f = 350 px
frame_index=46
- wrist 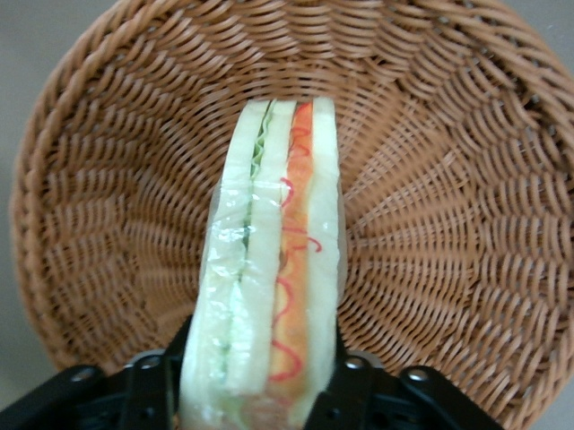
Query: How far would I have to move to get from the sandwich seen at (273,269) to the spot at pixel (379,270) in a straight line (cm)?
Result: approx 10.8 cm
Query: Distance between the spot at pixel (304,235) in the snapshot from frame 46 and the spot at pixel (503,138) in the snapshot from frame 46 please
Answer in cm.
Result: About 11.9 cm apart.
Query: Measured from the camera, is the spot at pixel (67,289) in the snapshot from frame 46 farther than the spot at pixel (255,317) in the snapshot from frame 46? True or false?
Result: True
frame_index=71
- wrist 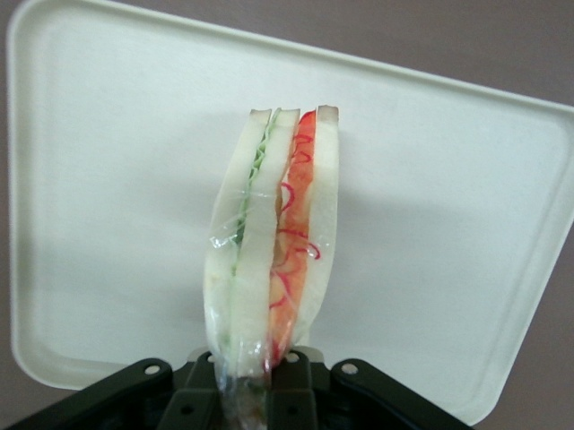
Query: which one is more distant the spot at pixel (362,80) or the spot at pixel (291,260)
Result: The spot at pixel (362,80) lies farther out.
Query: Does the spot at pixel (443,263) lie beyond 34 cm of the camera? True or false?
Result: False
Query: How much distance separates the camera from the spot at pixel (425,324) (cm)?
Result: About 27.5 cm from the camera.
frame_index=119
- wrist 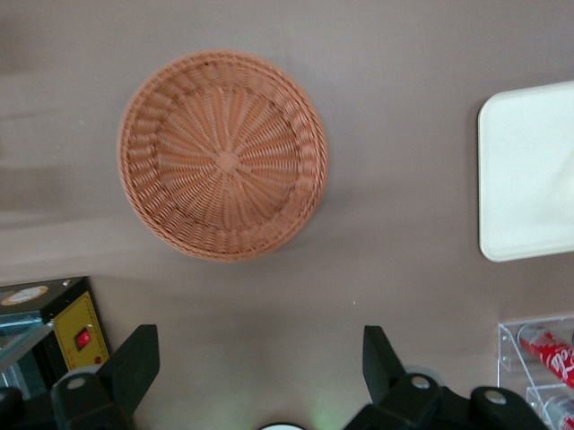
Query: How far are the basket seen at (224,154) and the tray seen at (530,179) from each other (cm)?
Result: Somewhere around 47.9 cm.
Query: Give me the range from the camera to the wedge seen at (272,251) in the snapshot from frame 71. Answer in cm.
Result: The wedge seen at (272,251) in the snapshot from frame 71 sits about 11.6 cm away.
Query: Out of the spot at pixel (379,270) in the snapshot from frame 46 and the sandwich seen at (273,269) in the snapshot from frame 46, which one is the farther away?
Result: the spot at pixel (379,270) in the snapshot from frame 46
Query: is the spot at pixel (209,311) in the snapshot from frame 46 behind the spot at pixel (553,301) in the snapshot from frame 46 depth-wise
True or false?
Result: False
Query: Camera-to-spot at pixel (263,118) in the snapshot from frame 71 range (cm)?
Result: It's 16.4 cm away.
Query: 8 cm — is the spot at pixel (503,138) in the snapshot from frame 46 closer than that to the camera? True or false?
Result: False
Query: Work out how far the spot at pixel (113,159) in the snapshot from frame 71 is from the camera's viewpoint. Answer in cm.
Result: 22.5 cm from the camera.
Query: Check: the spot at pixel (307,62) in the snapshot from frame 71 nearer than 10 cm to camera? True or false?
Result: False
